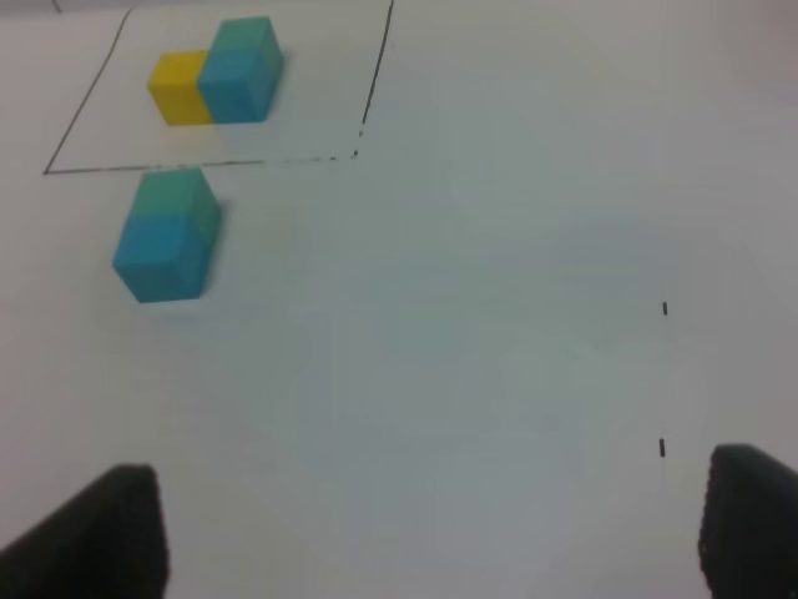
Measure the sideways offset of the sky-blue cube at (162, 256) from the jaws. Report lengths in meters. left by 0.138 m
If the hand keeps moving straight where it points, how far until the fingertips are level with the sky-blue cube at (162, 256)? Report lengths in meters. 0.345 m
